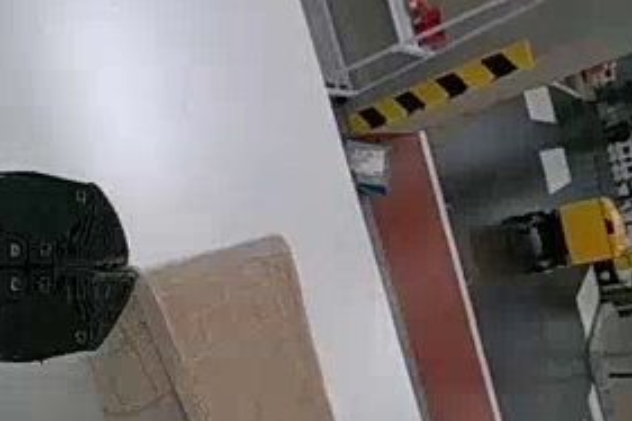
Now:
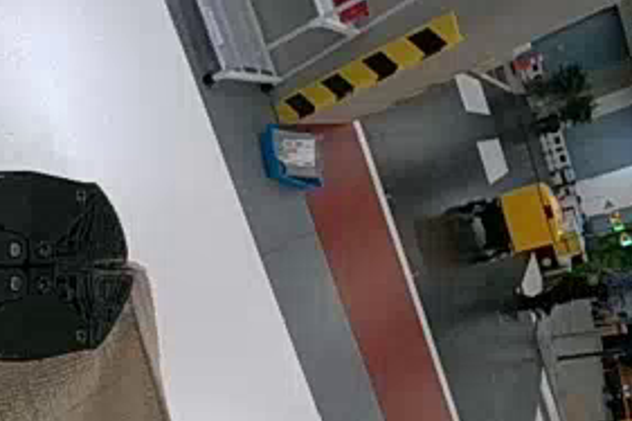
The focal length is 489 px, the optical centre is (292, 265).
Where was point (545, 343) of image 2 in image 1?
[597, 359]
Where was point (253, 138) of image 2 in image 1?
hidden
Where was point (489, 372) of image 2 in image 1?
[536, 383]
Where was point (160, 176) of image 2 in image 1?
[324, 219]
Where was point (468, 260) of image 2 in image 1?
[524, 270]
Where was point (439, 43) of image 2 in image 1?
[510, 68]
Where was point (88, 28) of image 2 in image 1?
[287, 120]
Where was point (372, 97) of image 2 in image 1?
[440, 113]
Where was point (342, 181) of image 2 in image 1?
[406, 189]
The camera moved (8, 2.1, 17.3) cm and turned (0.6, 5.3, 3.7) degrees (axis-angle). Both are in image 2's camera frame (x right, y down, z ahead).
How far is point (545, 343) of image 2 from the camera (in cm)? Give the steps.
Same point in image 1: (597, 359)
Lens distortion: small
Without the rotation = (597, 359) rotated by (-0.6, -5.3, -3.7) degrees = (543, 342)
Disparity in x = 543 - 545 = -2 px, too small to triangulate
Depth ≈ 606.6 cm
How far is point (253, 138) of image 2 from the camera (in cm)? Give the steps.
Same point in image 1: hidden, so can't triangulate
Depth ≈ 191.4 cm
